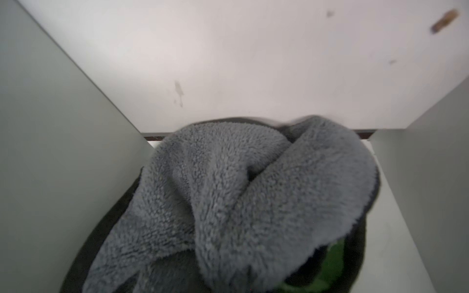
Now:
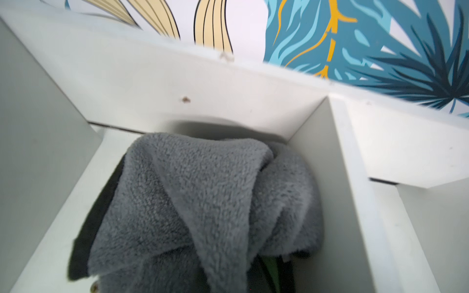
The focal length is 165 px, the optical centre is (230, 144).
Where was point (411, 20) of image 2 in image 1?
out of view
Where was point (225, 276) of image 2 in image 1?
moved
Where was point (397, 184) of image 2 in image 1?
[373, 136]
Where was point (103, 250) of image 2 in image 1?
moved
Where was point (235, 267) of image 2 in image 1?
moved
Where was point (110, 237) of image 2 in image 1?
moved
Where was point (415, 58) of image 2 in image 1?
out of view
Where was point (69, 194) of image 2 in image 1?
out of view
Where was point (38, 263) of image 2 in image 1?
out of view
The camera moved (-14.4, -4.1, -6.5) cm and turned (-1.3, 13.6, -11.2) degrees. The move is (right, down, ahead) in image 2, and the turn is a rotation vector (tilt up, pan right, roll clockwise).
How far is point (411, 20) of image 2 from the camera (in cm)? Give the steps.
Match in image 1: out of view, so can't triangulate
Depth ≈ 26.7 cm
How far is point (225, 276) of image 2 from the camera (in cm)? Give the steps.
Match in image 1: it moved, so can't triangulate
Depth ≈ 6.2 cm
